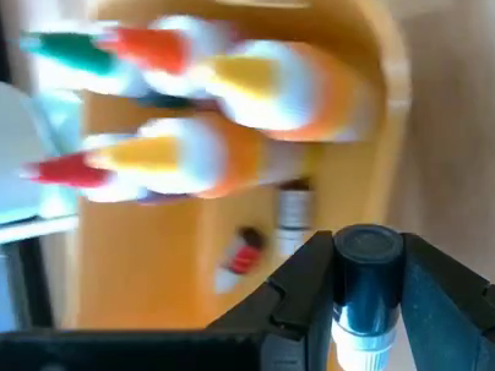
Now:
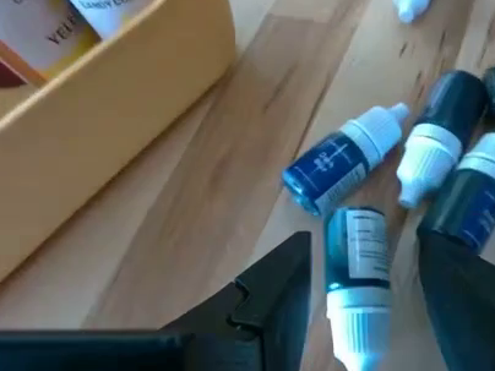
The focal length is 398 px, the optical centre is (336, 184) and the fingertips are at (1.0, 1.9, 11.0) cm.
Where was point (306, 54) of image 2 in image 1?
[458, 47]
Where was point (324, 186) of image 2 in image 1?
out of view
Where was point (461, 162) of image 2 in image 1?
out of view
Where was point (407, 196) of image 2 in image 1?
out of view
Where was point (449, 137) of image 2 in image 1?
out of view
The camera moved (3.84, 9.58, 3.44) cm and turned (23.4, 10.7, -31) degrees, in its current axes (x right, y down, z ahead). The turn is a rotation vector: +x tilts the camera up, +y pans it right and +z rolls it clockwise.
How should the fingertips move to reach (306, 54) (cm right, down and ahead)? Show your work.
In image 1: (458, 47)
Lens distortion: small
Corrected for the turn = (458, 47) rotated by (-23.4, -10.7, 31) degrees = (388, 267)
Parallax in y = 267 - 54 = 213 px
Pixels from centre = 267 - 184 = 83 px
Depth = (focal length * move down - pixels from centre * move ahead) / parallax = (398 * 9.58 - 83 * 3.44) / 213 = (3812.84 - 285.52) / 213 = 3527.32 / 213 = 16.6 cm
Right of the camera = (x - centre x) * depth / focal length = (306 - 336) * 16.6 / 398 = -1.3 cm
Down from the camera = (y - centre y) * depth / focal length = (54 - 184) * 16.6 / 398 = -5.4 cm
From the fingertips = (right, down, depth) - fingertips = (-1.3, -5.4, 16.6) - (1.0, 1.9, 11.0) = (-2.3, -7.3, 5.6) cm
Between the fingers? no
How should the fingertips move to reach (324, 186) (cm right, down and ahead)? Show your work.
In image 1: out of view, so can't triangulate
Depth ~ 12.2 cm
Right of the camera = (x - centre x) * depth / focal length = (324 - 336) * 12.2 / 398 = -0.4 cm
Down from the camera = (y - centre y) * depth / focal length = (186 - 184) * 12.2 / 398 = 0.1 cm
From the fingertips = (right, down, depth) - fingertips = (-0.4, 0.1, 12.2) - (1.0, 1.9, 11.0) = (-1.4, -1.8, 1.2) cm
Between the fingers? no
